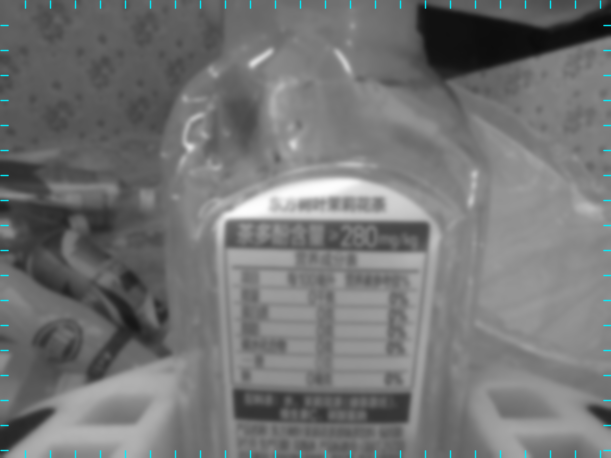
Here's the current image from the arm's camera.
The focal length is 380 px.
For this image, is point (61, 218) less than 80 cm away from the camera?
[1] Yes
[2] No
1
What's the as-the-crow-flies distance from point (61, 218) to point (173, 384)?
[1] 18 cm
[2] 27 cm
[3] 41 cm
3
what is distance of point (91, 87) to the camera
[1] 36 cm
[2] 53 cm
2
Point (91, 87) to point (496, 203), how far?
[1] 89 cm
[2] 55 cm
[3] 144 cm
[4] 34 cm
2
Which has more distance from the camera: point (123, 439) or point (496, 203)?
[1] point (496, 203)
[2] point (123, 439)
1
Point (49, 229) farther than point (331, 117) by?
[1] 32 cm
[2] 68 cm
1
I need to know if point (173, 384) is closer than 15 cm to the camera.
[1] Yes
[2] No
1
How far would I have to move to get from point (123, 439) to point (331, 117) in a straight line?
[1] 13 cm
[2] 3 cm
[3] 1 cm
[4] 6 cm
4
